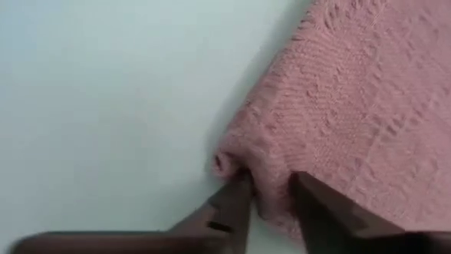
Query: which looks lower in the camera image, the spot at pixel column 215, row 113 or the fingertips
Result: The fingertips are lower in the camera image.
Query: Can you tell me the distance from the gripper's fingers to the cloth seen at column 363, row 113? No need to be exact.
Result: The cloth seen at column 363, row 113 is 6 cm away.
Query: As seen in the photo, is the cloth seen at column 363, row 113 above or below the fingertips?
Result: The cloth seen at column 363, row 113 appears above the fingertips in the photo.
